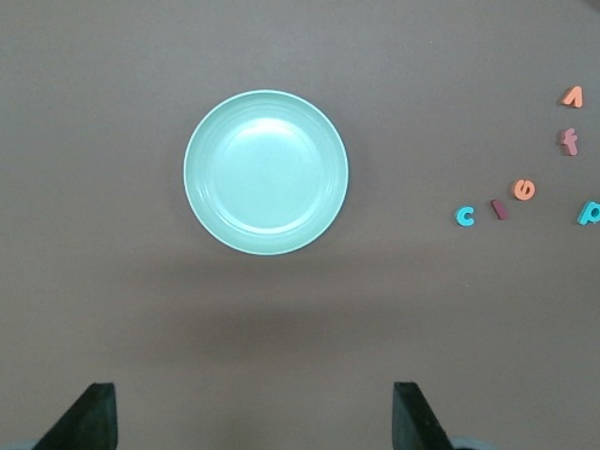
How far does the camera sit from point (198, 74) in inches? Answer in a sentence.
The depth is 22.2 inches.
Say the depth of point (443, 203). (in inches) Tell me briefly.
Somewhere near 23.7 inches.
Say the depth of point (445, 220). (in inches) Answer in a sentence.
The depth is 23.8 inches.
